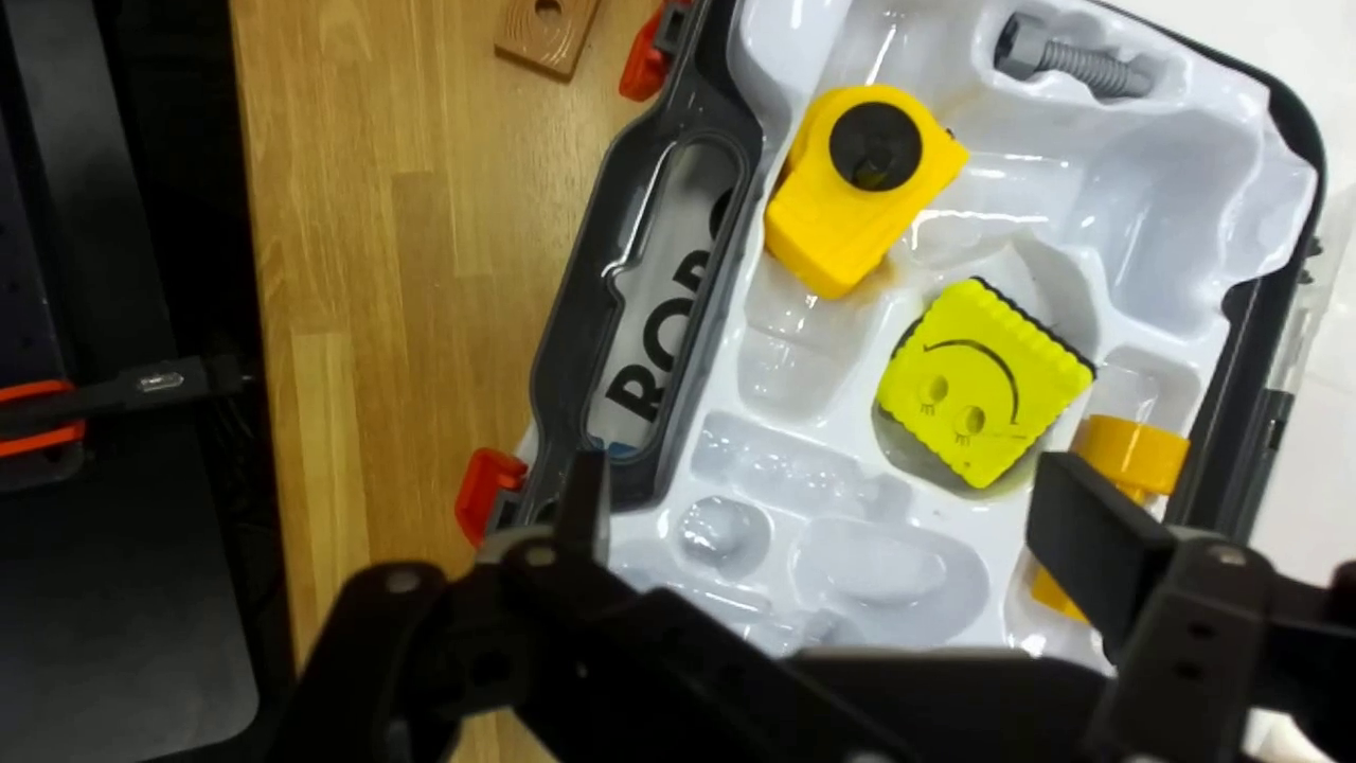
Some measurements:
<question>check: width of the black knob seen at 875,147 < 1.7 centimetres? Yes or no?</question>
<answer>no</answer>
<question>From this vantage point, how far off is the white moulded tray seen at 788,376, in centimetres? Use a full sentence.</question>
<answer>Looking through the camera, the white moulded tray seen at 788,376 is about 25.8 centimetres away.</answer>
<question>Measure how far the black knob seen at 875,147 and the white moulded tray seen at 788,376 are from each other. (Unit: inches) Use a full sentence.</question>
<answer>The distance from the black knob seen at 875,147 to the white moulded tray seen at 788,376 is 3.1 inches.</answer>
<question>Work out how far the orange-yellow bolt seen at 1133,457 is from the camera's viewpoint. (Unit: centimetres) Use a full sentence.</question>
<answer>The depth of the orange-yellow bolt seen at 1133,457 is 25.1 centimetres.</answer>
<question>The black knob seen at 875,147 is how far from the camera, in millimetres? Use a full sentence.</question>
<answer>The black knob seen at 875,147 is at a depth of 250 millimetres.</answer>
